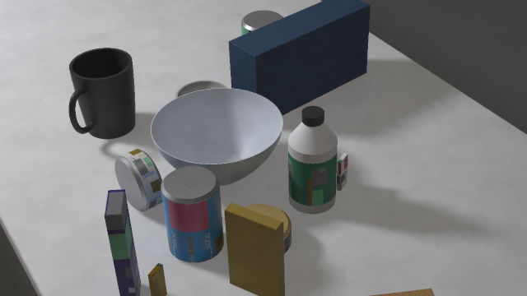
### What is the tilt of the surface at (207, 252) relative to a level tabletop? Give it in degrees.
approx. 90 degrees

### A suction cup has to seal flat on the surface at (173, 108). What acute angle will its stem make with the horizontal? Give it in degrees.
approx. 16 degrees

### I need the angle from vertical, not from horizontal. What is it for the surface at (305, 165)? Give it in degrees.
approx. 0 degrees

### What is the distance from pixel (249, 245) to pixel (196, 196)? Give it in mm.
approx. 93 millimetres

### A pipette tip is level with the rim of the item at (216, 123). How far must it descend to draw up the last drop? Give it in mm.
approx. 83 millimetres

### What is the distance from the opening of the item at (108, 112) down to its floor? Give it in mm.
approx. 111 millimetres

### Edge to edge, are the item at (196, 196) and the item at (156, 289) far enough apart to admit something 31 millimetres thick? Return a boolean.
true

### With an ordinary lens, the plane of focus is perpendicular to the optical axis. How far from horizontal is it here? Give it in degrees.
approx. 53 degrees

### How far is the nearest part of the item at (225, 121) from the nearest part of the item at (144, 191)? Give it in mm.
approx. 17 millimetres

